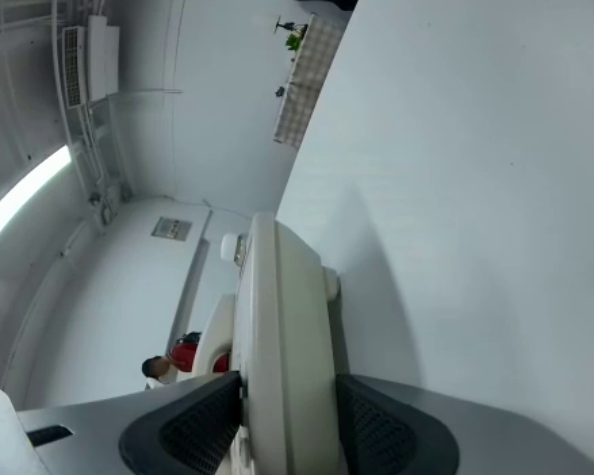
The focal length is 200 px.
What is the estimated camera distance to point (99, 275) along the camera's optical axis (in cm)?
179.4

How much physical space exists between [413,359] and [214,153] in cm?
303.9

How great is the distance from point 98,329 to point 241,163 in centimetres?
266.6

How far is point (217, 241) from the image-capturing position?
2.795 m

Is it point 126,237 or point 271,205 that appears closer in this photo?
point 126,237

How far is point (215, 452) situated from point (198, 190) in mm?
3436

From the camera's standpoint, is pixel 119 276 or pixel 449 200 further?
pixel 119 276

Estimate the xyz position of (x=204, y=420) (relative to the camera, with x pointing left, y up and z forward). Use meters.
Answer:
(0.035, -0.069, 0.054)

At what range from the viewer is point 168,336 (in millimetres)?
1723

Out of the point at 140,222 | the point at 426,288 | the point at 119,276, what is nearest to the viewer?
the point at 426,288

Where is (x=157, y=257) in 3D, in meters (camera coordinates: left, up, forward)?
(1.761, -0.206, 2.253)

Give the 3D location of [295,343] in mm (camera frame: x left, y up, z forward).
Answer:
(0, -49, 87)

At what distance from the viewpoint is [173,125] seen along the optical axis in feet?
7.553

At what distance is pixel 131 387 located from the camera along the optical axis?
124.1cm

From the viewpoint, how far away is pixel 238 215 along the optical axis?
10.619 feet

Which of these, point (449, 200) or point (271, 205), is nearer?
point (449, 200)

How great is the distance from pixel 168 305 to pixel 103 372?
1.000 meters

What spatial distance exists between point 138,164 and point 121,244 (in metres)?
1.310

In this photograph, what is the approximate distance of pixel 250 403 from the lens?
0.064 meters

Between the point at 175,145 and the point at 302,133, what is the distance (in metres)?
2.024

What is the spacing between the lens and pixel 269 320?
8.6 cm

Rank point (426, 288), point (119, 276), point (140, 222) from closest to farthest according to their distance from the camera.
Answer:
point (426, 288)
point (119, 276)
point (140, 222)

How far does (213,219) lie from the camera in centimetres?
299.5
